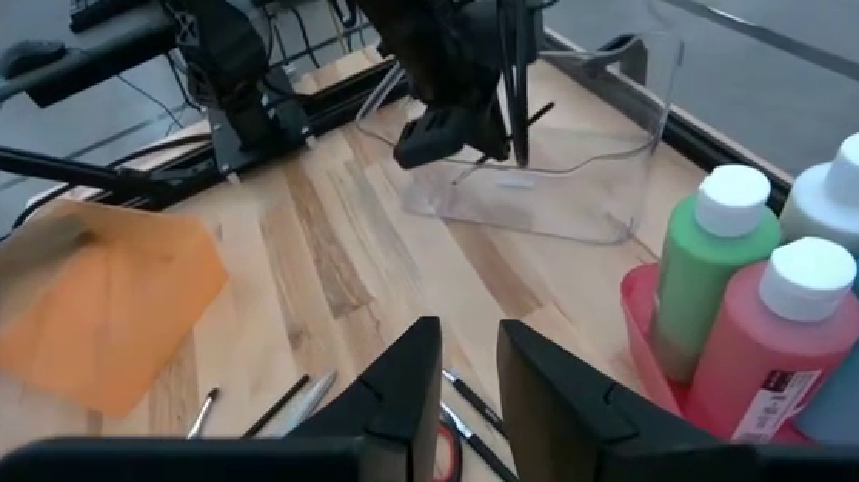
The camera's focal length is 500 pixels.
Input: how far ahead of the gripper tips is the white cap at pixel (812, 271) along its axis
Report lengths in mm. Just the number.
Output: 79
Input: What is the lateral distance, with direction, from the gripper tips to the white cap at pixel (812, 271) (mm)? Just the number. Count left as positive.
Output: -136
